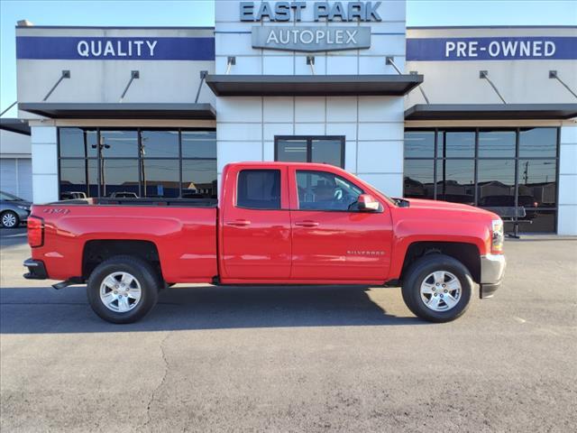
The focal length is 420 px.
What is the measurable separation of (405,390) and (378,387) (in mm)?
222

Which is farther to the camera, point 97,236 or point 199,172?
point 199,172

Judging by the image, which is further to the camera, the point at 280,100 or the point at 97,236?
the point at 280,100

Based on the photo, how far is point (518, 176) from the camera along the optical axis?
13789 mm

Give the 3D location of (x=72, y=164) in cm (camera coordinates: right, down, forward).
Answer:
(-725, -174, 1396)

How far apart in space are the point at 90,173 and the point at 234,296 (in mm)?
9828

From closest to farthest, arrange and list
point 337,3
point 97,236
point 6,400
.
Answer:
point 6,400, point 97,236, point 337,3

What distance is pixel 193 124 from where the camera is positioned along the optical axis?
13.7 m

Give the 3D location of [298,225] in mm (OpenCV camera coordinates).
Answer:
(128, 106, 5141)

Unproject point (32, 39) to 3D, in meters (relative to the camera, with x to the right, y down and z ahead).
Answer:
(-8.34, -5.78, 13.58)

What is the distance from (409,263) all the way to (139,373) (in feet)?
11.4

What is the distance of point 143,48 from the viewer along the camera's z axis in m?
13.6

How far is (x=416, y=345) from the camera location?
14.6 feet

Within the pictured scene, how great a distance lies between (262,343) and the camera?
454 cm

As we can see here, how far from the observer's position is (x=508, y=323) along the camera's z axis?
519cm

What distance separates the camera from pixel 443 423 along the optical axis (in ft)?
9.83

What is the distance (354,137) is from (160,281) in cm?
870

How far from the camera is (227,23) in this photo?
40.6ft

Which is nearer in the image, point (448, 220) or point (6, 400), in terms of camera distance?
point (6, 400)

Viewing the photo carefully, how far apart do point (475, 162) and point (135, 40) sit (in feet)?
38.9

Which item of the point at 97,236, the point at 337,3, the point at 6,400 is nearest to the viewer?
the point at 6,400

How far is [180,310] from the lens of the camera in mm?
5789

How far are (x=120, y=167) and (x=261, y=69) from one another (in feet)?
19.0
